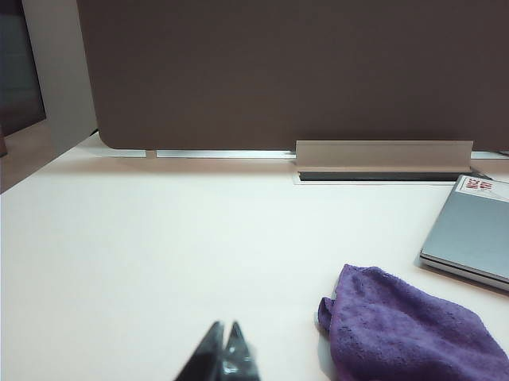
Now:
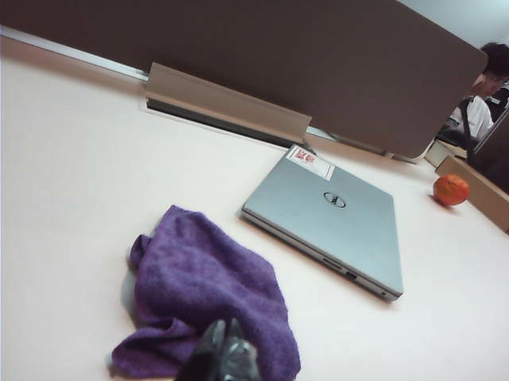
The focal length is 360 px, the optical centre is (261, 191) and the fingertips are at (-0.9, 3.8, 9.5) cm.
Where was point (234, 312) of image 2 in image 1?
[444, 369]
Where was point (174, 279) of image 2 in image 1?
[367, 338]
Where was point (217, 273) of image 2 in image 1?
[412, 329]
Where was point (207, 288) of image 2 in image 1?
[406, 346]
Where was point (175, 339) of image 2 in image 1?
out of view
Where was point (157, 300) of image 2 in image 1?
[356, 363]
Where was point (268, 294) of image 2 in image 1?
[481, 347]
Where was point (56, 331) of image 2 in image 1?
out of view
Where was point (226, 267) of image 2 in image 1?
[420, 321]
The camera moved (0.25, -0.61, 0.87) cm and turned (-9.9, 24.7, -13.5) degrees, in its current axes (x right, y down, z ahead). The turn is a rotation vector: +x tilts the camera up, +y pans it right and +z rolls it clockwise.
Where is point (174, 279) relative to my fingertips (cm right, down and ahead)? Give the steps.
Match in image 1: (367, 338)
Lens distortion: small
Without the rotation = (367, 338) rotated by (9.9, -24.7, 13.5) degrees = (180, 269)
Disparity in y = 269 - 279 = -10 px
Pixels from centre = 269 - 191 = 78 px
Depth = (focal length * move down - pixels from centre * move ahead) / disparity = (360 * (-0.61) - 78 * 0.87) / (-10) = (-219.6 - 67.86) / (-10) = -287.46 / (-10) = 28.7 cm
Right of the camera = (x - centre x) * depth / focal length = (174 - 261) * 28.7 / 360 = -6.9 cm
Down from the camera = (y - centre y) * depth / focal length = (279 - 191) * 28.7 / 360 = 7.0 cm
From the fingertips = (right, down, depth) - fingertips = (-6.9, 7.0, 28.7) - (-0.9, 3.8, 9.5) = (-6.0, 3.2, 19.2) cm
Is that point where the fingertips would close? no
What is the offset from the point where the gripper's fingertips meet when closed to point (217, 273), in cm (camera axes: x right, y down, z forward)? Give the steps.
Match in image 1: (412, 329)
Lens distortion: small
Without the rotation = (412, 329) rotated by (9.9, -24.7, 13.5) degrees = (222, 265)
Disparity in y = 265 - 273 = -8 px, too small to triangulate
Estimated depth ≈ 33.0 cm
Right of the camera = (x - centre x) * depth / focal length = (217 - 261) * 33.0 / 360 = -4.0 cm
Down from the camera = (y - centre y) * depth / focal length = (273 - 191) * 33.0 / 360 = 7.5 cm
From the fingertips = (right, down, depth) - fingertips = (-4.0, 7.5, 33.0) - (-0.9, 3.8, 9.5) = (-3.1, 3.7, 23.5) cm
Is that point where the fingertips would close? no
